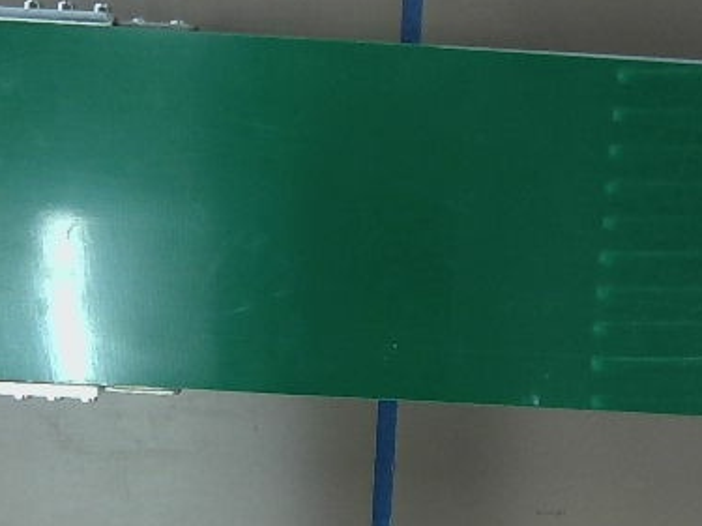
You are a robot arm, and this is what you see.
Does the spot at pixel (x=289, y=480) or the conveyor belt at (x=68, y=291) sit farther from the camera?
The spot at pixel (x=289, y=480) is more distant.
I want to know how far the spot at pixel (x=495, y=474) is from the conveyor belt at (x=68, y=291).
About 23.7cm, straight-line.
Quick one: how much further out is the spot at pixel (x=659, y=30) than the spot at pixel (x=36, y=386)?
7.9cm, approximately.
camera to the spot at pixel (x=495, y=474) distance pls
Looks like 45.4cm.
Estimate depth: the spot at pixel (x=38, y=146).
34.7cm from the camera.
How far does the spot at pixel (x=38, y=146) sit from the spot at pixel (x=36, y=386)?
I get 10.1cm.
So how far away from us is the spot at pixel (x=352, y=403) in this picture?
Roughly 44.3cm.
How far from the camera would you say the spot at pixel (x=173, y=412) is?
43.6cm.
